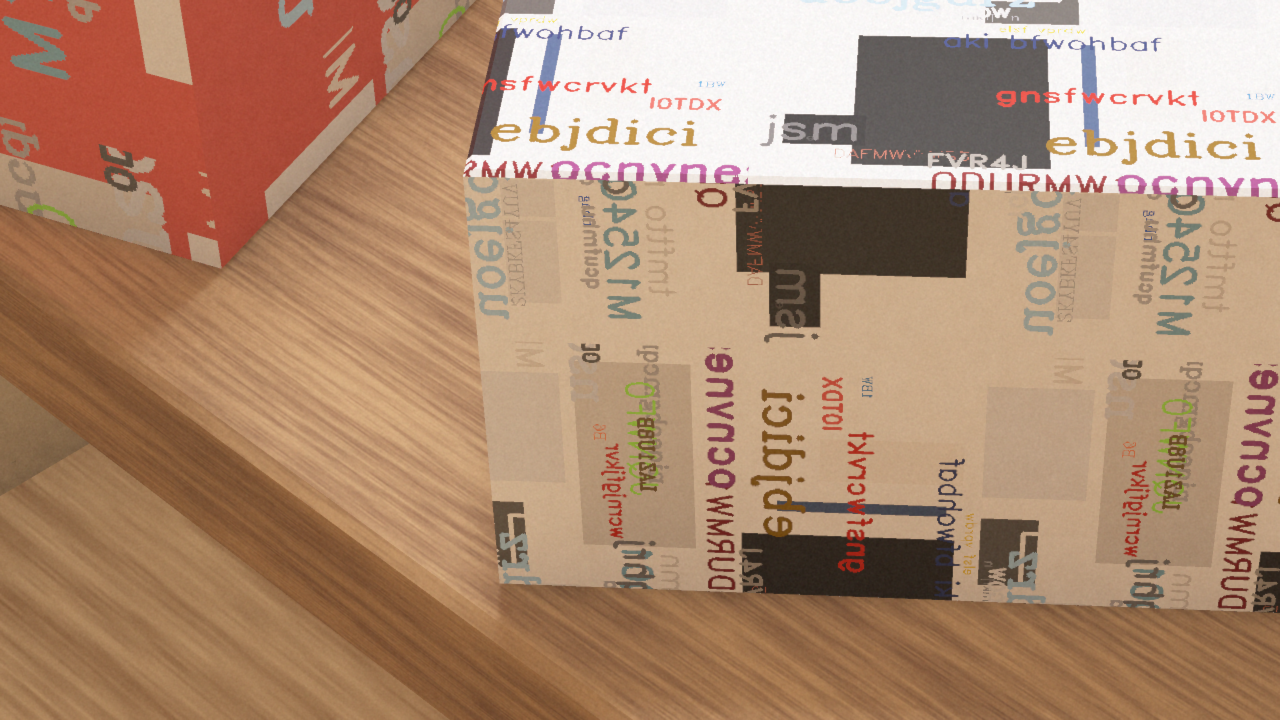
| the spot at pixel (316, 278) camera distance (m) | 0.505 |
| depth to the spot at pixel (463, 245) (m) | 0.511 |
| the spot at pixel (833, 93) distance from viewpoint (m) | 0.408 |
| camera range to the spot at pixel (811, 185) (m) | 0.393 |
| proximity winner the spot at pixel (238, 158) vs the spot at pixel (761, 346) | spot at pixel (761, 346) |
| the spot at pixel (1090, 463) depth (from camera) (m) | 0.420 |
